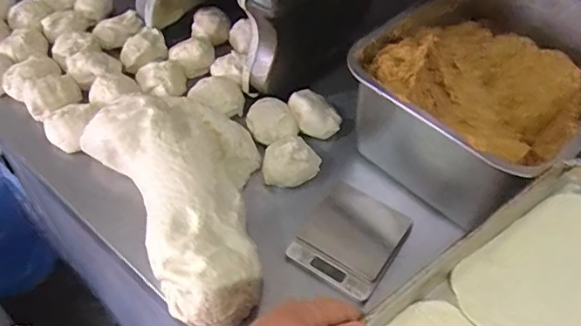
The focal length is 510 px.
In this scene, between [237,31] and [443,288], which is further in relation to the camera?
[237,31]

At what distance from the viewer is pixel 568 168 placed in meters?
0.48

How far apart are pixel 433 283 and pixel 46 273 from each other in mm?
1272

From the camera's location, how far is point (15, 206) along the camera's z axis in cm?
120.4

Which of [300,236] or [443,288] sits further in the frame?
[300,236]

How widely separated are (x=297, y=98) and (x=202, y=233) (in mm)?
266

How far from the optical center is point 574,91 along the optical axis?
661mm

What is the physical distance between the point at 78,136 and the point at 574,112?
643mm

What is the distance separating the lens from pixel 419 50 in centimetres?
59.0

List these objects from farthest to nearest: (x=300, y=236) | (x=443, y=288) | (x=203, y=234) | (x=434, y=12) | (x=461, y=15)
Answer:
(x=461, y=15)
(x=434, y=12)
(x=300, y=236)
(x=203, y=234)
(x=443, y=288)

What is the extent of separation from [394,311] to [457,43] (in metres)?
0.44

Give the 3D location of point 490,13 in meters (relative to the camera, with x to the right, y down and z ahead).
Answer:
(0.299, -0.223, 0.761)

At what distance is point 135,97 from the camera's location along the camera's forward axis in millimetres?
642

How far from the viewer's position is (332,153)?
2.294 feet

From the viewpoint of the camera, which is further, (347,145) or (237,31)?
(237,31)

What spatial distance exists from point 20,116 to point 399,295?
646 millimetres

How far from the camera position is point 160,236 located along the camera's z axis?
1.782 feet

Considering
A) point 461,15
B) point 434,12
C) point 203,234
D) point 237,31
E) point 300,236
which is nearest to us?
point 203,234

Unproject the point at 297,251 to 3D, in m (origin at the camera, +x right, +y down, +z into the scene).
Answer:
(0.007, 0.101, 0.582)

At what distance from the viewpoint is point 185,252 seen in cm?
53.1

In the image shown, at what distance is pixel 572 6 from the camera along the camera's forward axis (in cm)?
71.5

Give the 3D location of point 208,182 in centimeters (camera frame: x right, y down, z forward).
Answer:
(-9.2, 2.2, 57.8)

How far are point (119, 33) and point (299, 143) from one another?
38.3 centimetres
